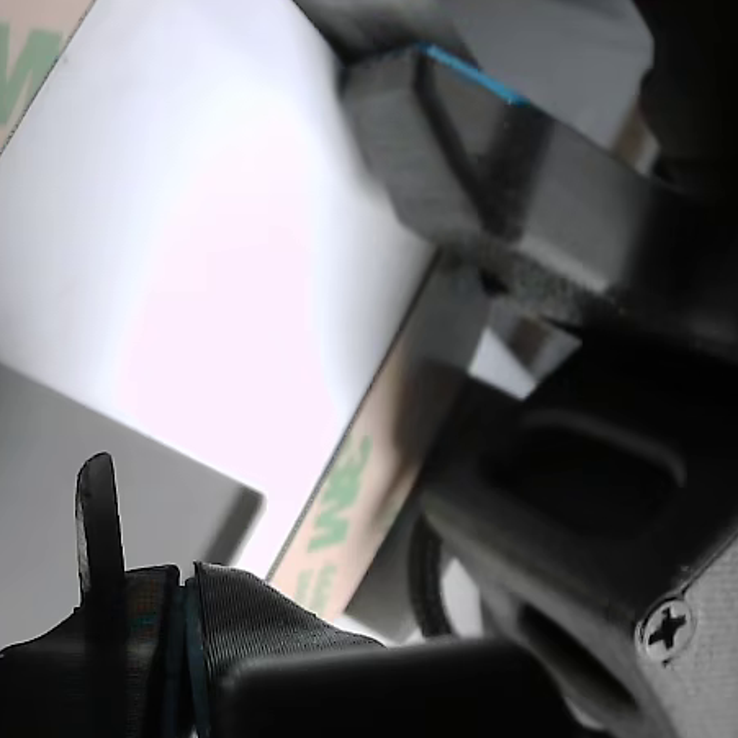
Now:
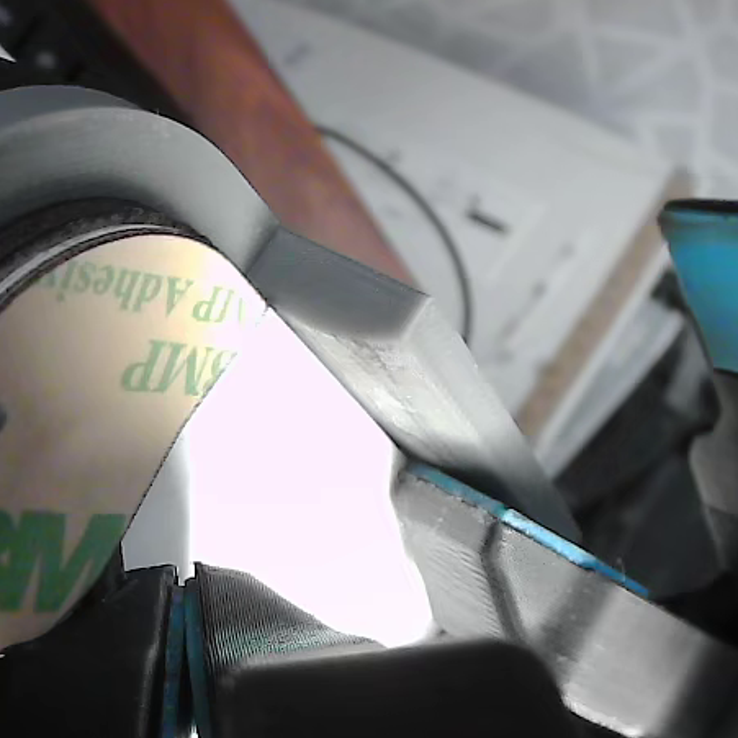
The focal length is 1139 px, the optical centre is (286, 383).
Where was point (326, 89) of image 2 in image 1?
out of view
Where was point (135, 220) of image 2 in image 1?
out of view
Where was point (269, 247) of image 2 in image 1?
out of view
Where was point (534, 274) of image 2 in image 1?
hidden
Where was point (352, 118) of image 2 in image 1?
hidden
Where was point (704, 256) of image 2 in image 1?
out of view
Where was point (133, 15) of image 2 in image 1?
out of view
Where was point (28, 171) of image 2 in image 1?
out of view
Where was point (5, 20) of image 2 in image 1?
out of view
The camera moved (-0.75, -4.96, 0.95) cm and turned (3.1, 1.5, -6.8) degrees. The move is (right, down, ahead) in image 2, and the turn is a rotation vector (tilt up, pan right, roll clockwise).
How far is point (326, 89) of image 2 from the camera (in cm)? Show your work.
Match in image 1: out of view, so can't triangulate
Depth ≈ 206.1 cm
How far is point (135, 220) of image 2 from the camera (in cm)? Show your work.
Match in image 1: out of view, so can't triangulate
Depth ≈ 10.5 cm
